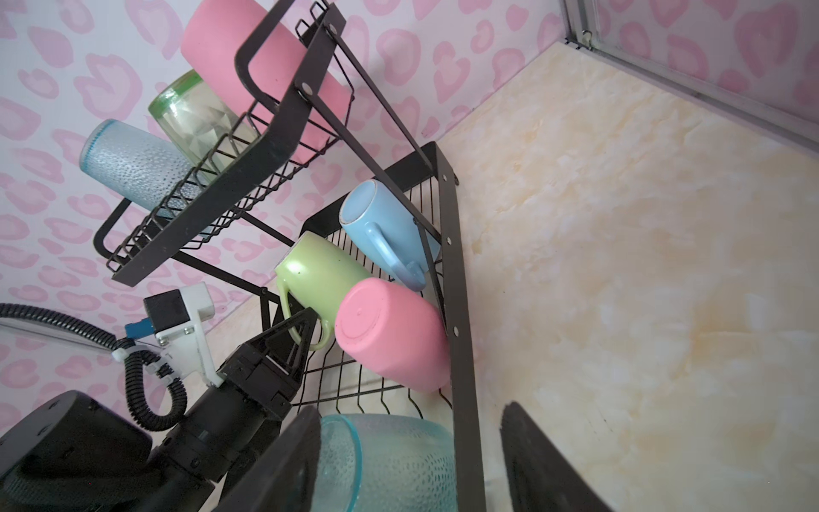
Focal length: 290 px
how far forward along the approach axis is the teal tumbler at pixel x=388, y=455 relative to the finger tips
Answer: Something like 4.2 centimetres.
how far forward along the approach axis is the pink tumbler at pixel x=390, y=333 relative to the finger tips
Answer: Something like 10.4 centimetres.
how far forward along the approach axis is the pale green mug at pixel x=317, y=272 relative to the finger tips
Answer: Something like 21.7 centimetres.
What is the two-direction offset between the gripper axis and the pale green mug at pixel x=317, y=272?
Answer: Move 10.3 centimetres left and 7.0 centimetres down.
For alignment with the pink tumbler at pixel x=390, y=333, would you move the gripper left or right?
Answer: left
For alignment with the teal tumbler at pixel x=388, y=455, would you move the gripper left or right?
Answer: Looks like left.
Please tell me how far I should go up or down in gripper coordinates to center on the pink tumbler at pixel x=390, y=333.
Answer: Shift 5.4 centimetres down.
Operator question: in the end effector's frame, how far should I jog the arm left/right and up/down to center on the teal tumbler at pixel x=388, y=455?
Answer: Move 1.2 centimetres left and 8.9 centimetres down.
